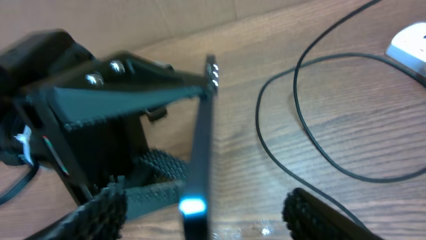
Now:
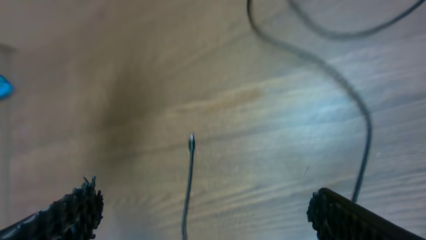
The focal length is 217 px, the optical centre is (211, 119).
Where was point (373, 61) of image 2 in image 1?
[405, 217]
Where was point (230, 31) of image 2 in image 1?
[233, 143]
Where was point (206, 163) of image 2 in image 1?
out of view
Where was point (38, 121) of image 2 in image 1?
out of view
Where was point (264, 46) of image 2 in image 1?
[273, 170]
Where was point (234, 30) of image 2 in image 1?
[238, 143]
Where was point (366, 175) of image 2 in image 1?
out of view
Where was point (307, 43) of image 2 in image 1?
[323, 177]
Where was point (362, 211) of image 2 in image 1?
on the gripper
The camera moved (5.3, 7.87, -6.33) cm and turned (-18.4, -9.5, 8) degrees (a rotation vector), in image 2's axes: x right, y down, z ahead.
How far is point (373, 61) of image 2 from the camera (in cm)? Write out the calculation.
Same point in image 1: (405, 217)
Lens distortion: small
Corrected for the turn = (405, 217) rotated by (18.4, 9.5, -8) degrees = (471, 119)
Shift in x = 471 - 373 = 98 px
Pixels from centre = 471 - 211 = 260 px
Depth = (focal length × move right - pixels from centre × move ahead) / shift = (217 × 5.3 - 260 × (-6.33)) / 98 = (1150.1 - (-1645.8)) / 98 = 2795.9 / 98 = 28.5 cm
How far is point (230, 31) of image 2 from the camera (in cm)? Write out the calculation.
Same point in image 1: (233, 143)
Lens distortion: small
Corrected for the turn = (233, 143) rotated by (18.4, 9.5, -8) degrees = (270, 66)
Shift in x = 270 - 230 = 40 px
Pixels from centre = 270 - 211 = 59 px
Depth = (focal length × move right - pixels from centre × move ahead) / shift = (217 × 5.3 - 59 × (-6.33)) / 40 = (1150.1 - (-373.47)) / 40 = 1523.57 / 40 = 38.1 cm
